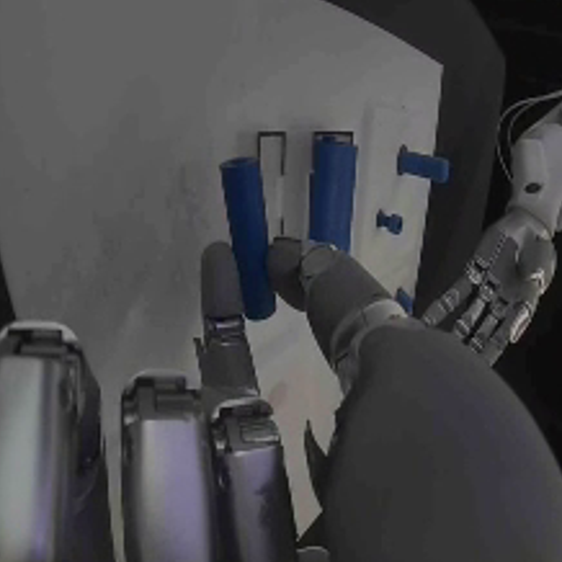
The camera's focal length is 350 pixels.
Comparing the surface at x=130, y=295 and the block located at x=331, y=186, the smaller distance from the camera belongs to the surface at x=130, y=295.
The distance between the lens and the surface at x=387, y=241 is 12.5 in.
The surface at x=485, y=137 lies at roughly 21.0 in from the camera.
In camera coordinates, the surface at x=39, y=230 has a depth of 4.5 in.
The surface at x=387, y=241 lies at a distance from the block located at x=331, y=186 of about 5.5 in.
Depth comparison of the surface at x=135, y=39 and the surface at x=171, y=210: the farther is the surface at x=171, y=210.
